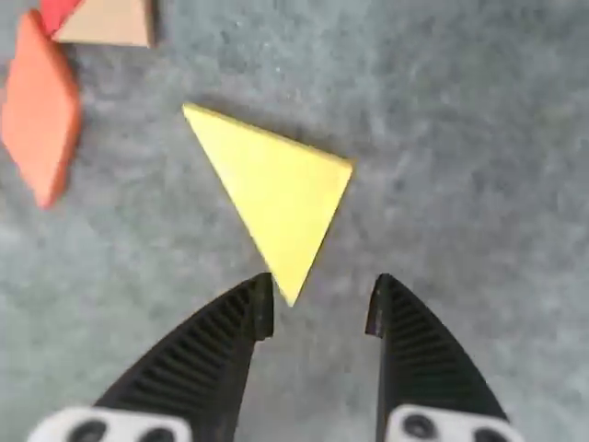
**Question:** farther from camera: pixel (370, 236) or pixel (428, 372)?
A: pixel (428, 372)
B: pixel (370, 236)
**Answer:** B

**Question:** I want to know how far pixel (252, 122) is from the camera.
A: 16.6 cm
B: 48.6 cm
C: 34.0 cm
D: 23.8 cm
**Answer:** A

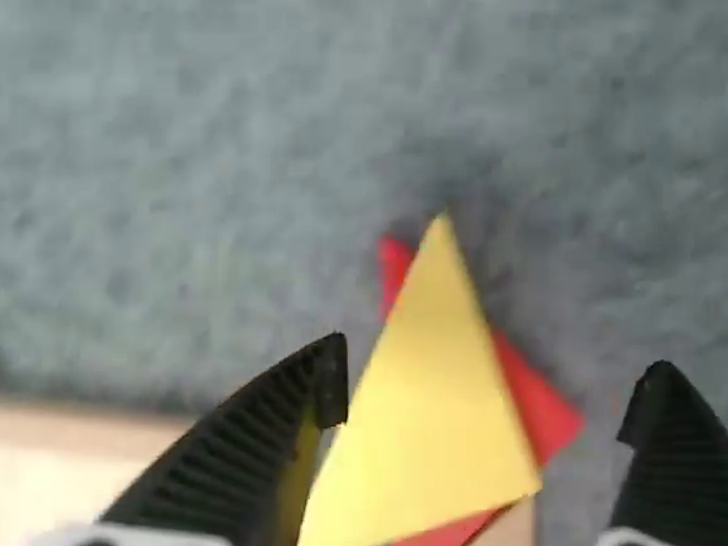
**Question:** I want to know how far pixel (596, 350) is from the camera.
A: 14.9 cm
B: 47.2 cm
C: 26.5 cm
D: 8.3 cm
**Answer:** A

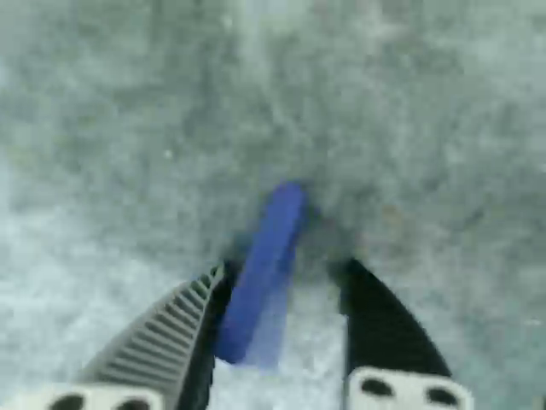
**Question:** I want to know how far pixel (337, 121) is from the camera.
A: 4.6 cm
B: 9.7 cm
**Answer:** B

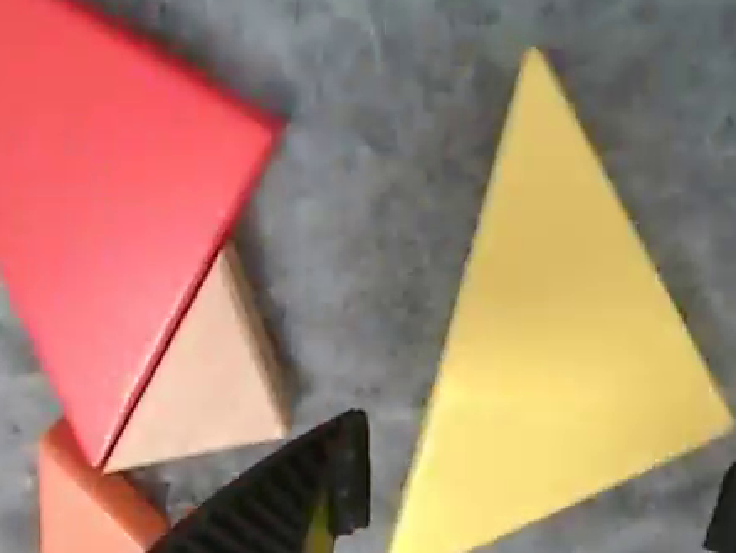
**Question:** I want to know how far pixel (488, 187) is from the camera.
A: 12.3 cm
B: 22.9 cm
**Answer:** A

